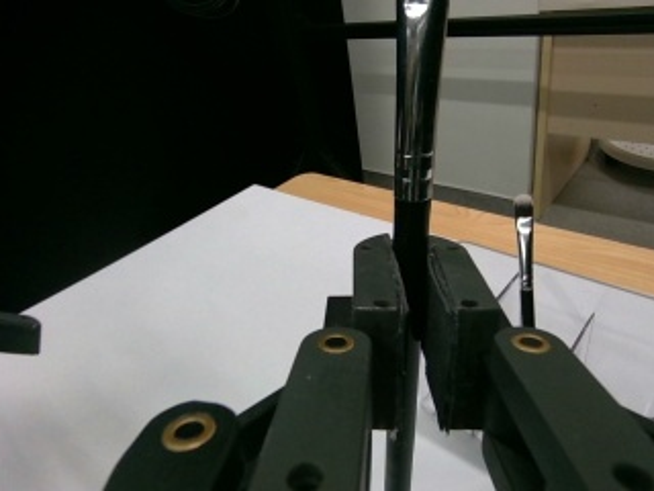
| the point at (354, 185) vs the point at (491, 217) depth delta (centimeters) | 14.1 |
| distance from camera to the makeup brush at (415, 123) (centimeters) | 7.8 |
| lens-to-point at (462, 88) distance (centimeters) | 142.2 |
| the point at (199, 457)-to-point at (309, 91) depth gap (centimeters) | 146.6 |
| the point at (493, 95) depth from viewpoint (centimeters) | 136.3 |
| depth reading for the point at (642, 432) (centimeters) | 4.8 |
| Distance (the point at (493, 95), the makeup brush at (415, 123)) (centimeters) | 145.7 |
